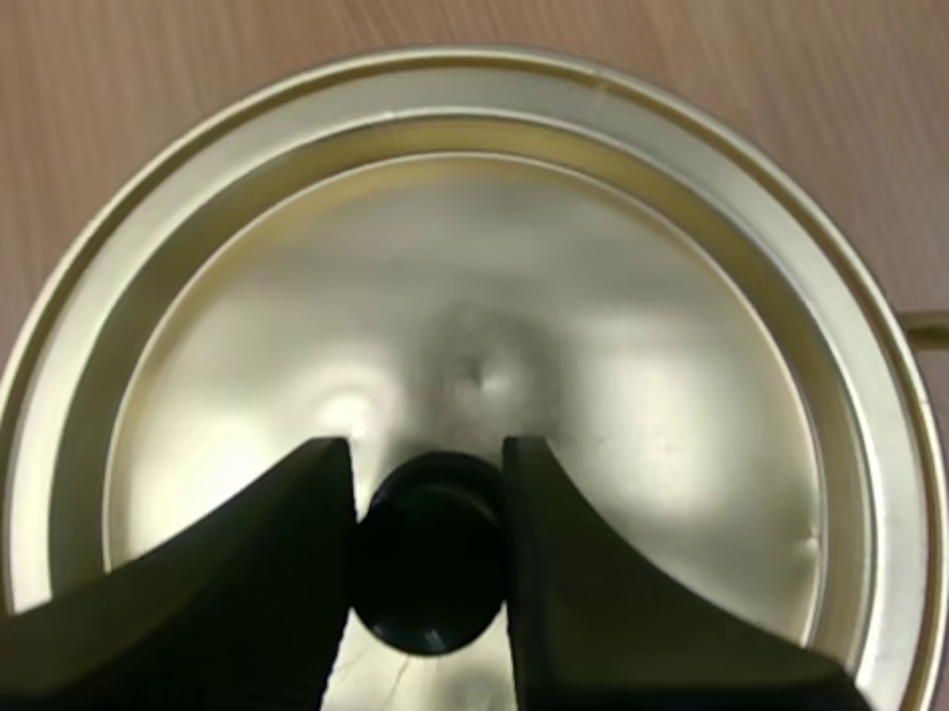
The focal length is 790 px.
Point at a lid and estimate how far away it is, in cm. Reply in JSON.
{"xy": [410, 253], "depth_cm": 15.3}
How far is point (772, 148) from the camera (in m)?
0.23
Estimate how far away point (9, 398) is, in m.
0.14
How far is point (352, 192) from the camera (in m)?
0.16
